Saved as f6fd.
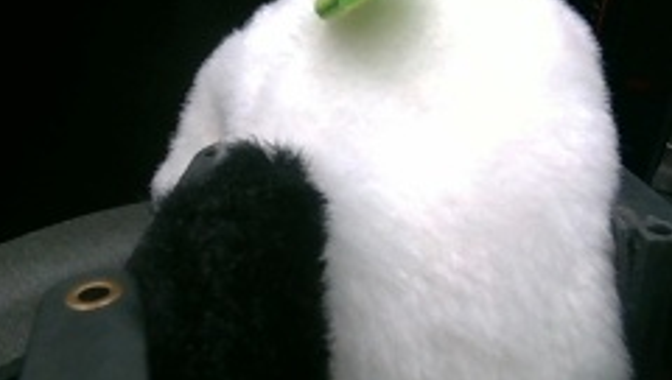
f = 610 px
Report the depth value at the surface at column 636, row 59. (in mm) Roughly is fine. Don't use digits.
One thousand seven hundred fifty-seven millimetres.
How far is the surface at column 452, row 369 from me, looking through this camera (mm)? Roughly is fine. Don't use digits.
Sixty-five millimetres.
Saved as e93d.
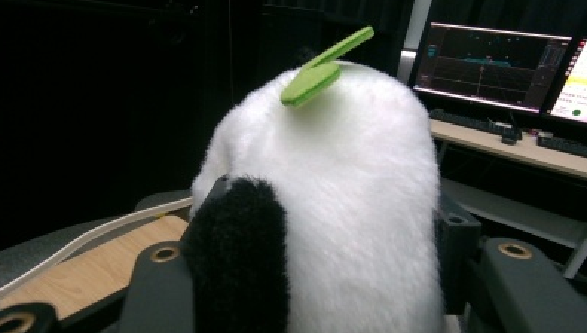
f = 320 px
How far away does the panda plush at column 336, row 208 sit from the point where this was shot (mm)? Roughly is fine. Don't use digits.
Sixty-nine millimetres.
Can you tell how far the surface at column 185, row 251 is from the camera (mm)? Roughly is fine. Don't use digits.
Sixty-eight millimetres.
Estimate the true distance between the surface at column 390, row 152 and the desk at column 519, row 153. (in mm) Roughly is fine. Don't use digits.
One thousand four hundred fifty-seven millimetres.
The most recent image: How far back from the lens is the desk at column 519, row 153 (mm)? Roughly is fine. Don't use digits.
One thousand two hundred fifty-one millimetres.
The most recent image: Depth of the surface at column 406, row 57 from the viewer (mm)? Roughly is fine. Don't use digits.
One thousand nine hundred nineteen millimetres.
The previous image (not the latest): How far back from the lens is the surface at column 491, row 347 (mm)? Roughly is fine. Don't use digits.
Sixty-six millimetres.
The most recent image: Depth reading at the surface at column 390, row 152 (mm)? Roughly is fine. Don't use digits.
Seventy-six millimetres.
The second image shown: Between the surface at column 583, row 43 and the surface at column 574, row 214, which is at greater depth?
The surface at column 574, row 214.
